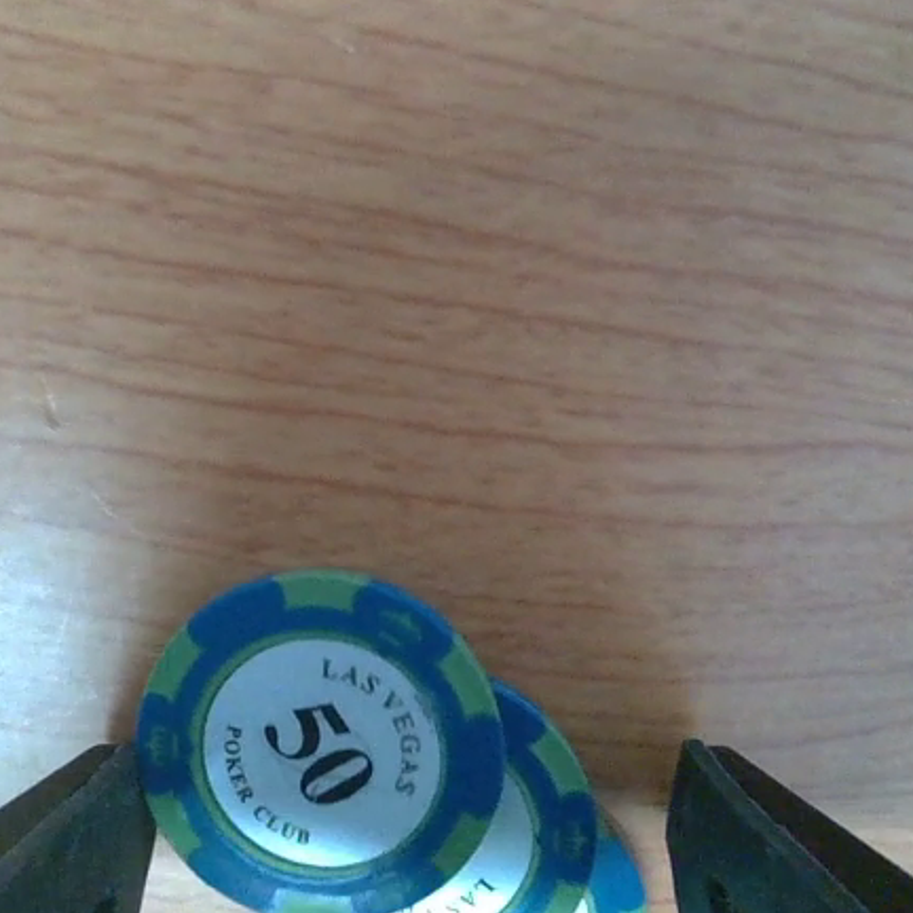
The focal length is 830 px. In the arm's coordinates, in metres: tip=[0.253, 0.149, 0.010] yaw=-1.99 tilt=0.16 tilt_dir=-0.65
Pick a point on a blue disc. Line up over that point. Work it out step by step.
Blue disc: at (324, 742)
Going straight down, the gripper lands at: (411, 790)
Offset right in the image ≈ -0.009 m
Offset up in the image ≈ 0.010 m
Image right, in the arm's axes = (cos(yaw), sin(yaw)) = (cos(-1.99), sin(-1.99)) = (-0.407, -0.913)
Image up, in the arm's axes = (-sin(yaw), cos(yaw)) = (0.913, -0.407)
Move = offset right · image right + offset up · image up = -0.009 · (-0.407, -0.913) + 0.010 · (0.913, -0.407) = (0.013, 0.004) m
New position = tip + move = (0.253, 0.149) + (0.013, 0.004) = (0.266, 0.153) m
Length of the move = √(0.013² + 0.004²) = 0.014 m
Lined up before the move (within 0.02 m)? 0.014 < 0.02, so yes
